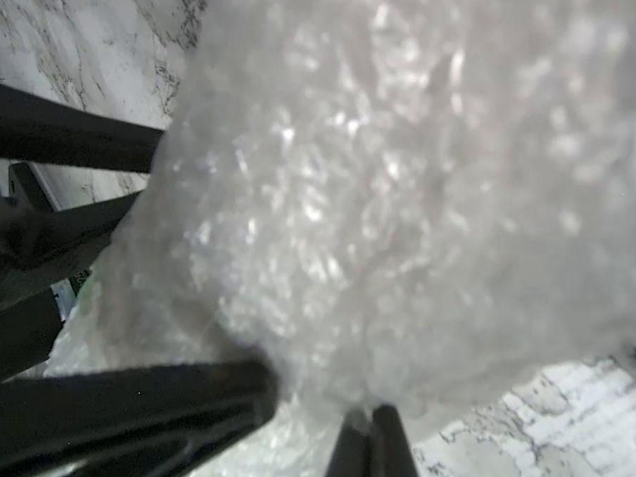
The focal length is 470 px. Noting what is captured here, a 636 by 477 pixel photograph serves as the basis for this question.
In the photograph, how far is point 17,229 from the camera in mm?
126

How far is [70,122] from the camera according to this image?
116 millimetres

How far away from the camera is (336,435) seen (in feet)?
0.311

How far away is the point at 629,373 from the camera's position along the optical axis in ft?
0.324

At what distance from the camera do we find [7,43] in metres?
0.350

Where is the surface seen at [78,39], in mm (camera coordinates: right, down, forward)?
(-128, -101, 260)

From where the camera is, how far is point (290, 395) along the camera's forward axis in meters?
0.091

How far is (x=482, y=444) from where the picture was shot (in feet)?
0.441

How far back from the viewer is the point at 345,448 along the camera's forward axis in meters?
0.086

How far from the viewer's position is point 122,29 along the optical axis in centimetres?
22.1

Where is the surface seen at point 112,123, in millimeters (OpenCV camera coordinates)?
(-51, -28, 123)

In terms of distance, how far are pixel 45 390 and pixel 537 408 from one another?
0.104m

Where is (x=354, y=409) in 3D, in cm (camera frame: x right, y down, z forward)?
(0.7, 3.0, 9.4)

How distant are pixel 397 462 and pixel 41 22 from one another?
0.318m
